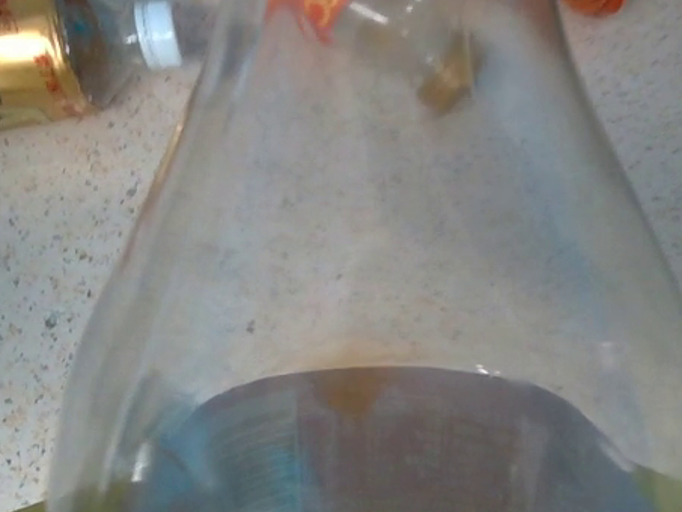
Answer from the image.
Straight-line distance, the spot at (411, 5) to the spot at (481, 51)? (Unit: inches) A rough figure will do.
In the real scene, the spot at (411, 5) and the spot at (481, 51) are separated by 2 in, point to point.

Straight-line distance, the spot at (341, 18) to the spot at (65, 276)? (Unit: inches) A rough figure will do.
In the real scene, the spot at (341, 18) and the spot at (65, 276) are separated by 8 in, point to point.

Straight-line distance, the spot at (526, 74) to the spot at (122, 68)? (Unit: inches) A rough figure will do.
In the real scene, the spot at (526, 74) and the spot at (122, 68) are separated by 9 in, point to point.

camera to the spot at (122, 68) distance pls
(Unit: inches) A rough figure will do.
The range from the camera to the spot at (122, 68) is 12 in.

